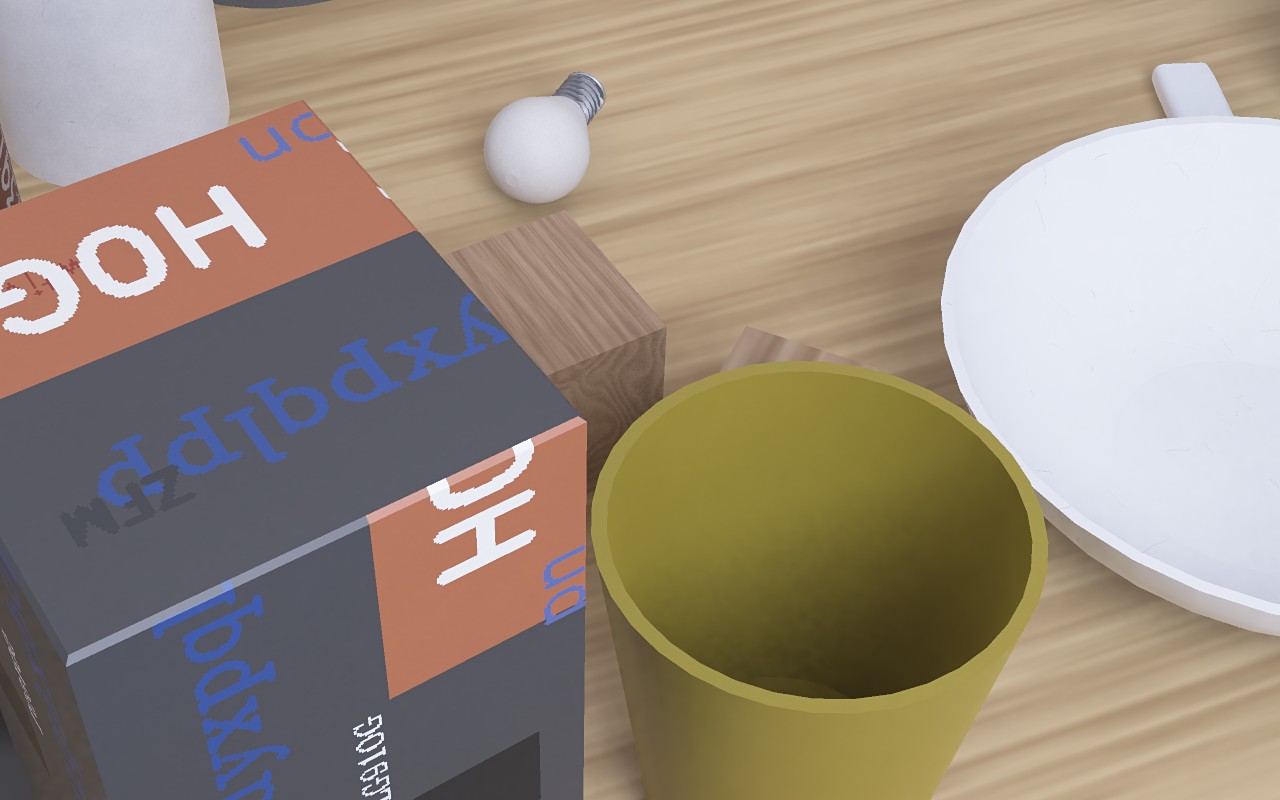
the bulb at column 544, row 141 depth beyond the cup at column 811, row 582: 0.116 meters
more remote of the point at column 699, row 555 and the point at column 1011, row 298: the point at column 1011, row 298
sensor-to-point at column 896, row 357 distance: 0.532 meters
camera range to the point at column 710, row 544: 0.420 meters
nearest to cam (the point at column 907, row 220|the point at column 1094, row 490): the point at column 1094, row 490
